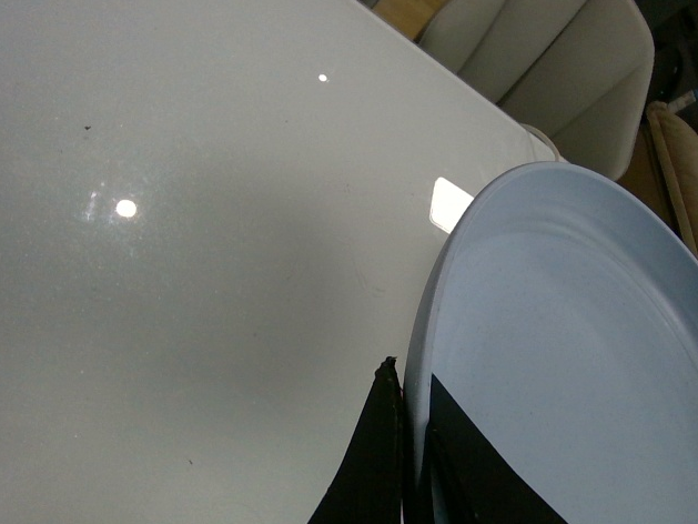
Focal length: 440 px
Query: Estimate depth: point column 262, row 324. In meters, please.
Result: 0.343 m
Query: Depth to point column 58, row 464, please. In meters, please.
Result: 0.248 m
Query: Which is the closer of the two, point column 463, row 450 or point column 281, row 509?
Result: point column 463, row 450
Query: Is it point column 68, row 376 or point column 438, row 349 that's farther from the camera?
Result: point column 68, row 376
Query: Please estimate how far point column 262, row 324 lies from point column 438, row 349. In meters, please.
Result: 0.239 m
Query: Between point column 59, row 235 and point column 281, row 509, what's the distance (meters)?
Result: 0.237 m
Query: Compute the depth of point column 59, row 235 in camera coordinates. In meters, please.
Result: 0.292 m
